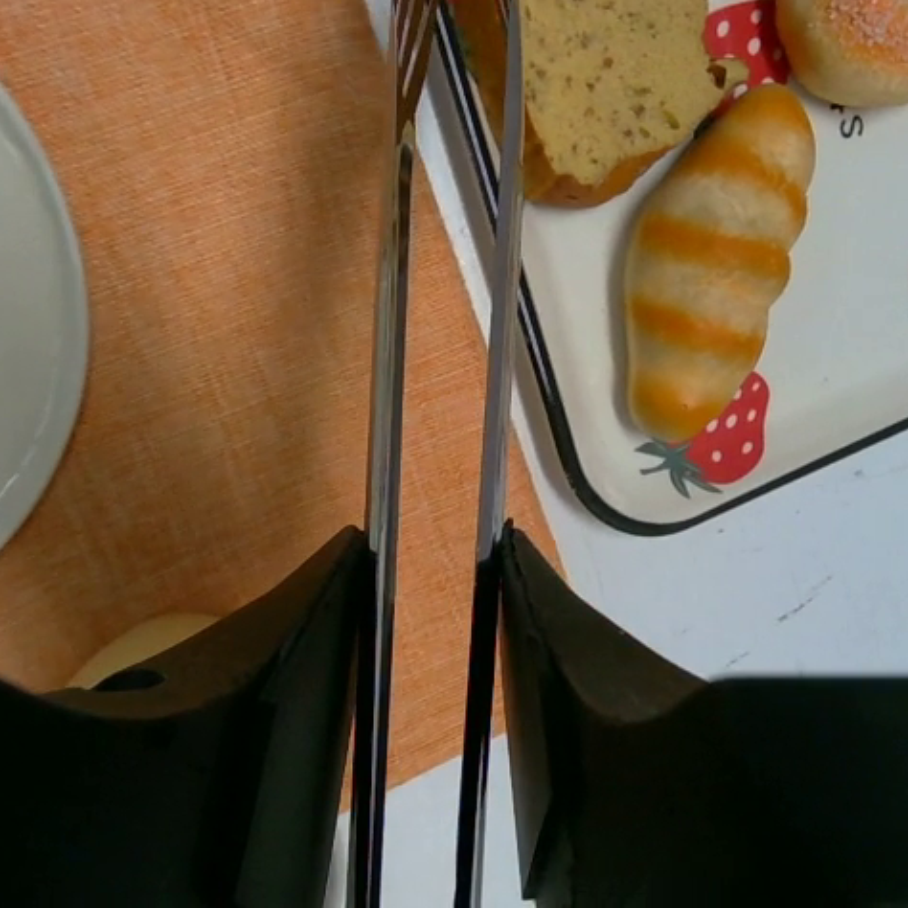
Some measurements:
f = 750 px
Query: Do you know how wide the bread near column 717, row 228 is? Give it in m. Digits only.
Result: 0.056
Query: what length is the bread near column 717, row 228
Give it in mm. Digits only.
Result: 128
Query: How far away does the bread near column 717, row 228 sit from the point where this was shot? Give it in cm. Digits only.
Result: 25.2
